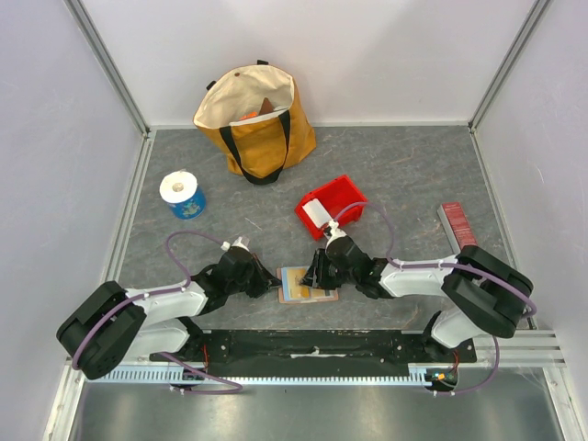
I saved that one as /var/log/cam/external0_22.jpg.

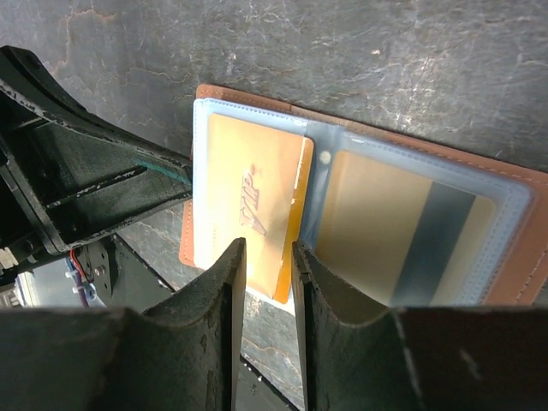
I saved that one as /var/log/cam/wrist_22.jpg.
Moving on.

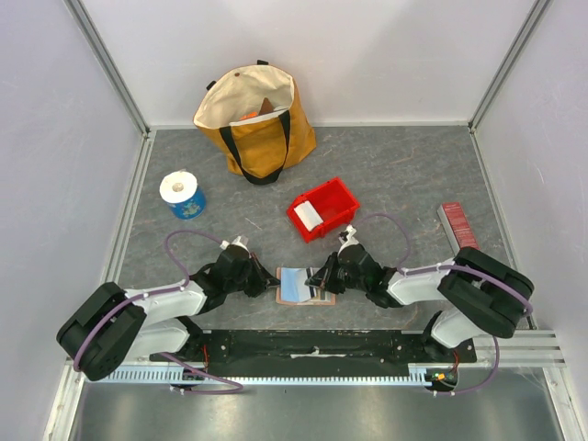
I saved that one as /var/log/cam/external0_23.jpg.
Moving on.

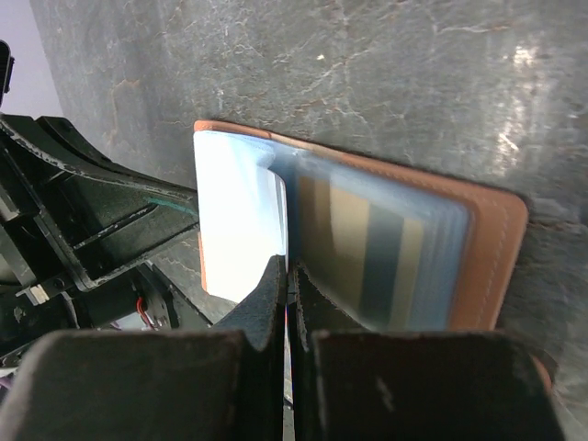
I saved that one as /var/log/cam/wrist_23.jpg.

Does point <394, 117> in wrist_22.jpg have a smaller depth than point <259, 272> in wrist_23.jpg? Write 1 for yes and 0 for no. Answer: 1
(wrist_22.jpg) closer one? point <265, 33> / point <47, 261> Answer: point <265, 33>
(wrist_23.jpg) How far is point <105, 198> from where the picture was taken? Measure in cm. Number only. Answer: 19.8
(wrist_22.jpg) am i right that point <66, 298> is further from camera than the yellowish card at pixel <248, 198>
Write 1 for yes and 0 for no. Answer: 1
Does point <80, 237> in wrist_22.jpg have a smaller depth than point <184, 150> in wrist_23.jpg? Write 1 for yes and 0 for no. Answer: 1
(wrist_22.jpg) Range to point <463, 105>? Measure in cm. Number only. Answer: 10.2
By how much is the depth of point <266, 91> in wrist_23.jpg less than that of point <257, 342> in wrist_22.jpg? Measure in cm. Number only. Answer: 6.1
